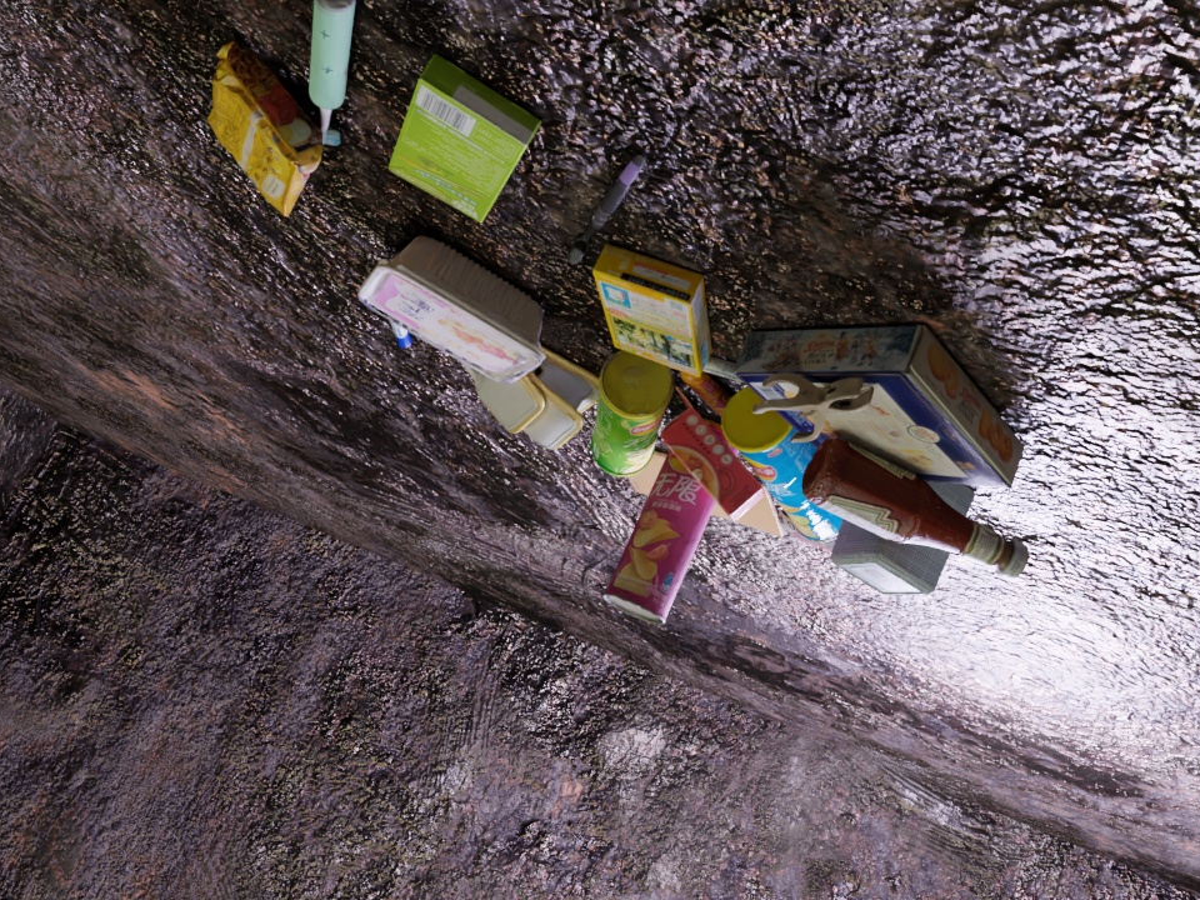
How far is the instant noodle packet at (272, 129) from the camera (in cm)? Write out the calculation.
Endpoints: (219, 49), (314, 171)
Physical span ≈ 12.5 cm
Apparent span = √((314 - 219)² + (171 - 49)²) = 155 px
Focal length ≈ 1150 px
Depth = focal length · physical span / apparent span = 1150 · 12.5 / 155 = 92.7 cm
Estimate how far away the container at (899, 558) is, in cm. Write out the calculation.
Endpoints: (832, 560), (974, 491)
Physical span ≈ 15.1 cm
Apparent span = √((974 - 832)² + (560 - 491)²) = 158 px
Depth = focal length · physical span / apparent span = 1150 · 15.1 / 158 = 109.9 cm
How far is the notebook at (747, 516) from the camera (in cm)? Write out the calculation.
Endpoints: (627, 480), (783, 529)
Physical span ≈ 20.0 cm
Apparent span = √((783 - 627)² + (529 - 480)²) = 164 px
Depth = focal length · physical span / apparent span = 1150 · 20.0 / 164 = 140.2 cm
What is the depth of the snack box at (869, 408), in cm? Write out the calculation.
Endpoints: (743, 347), (1023, 446)
Physical span ≈ 24.7 cm
Apparent span = √((1023 - 743)² + (446 - 347)²) = 297 px
Depth = focal length · physical span / apparent span = 1150 · 24.7 / 297 = 95.6 cm
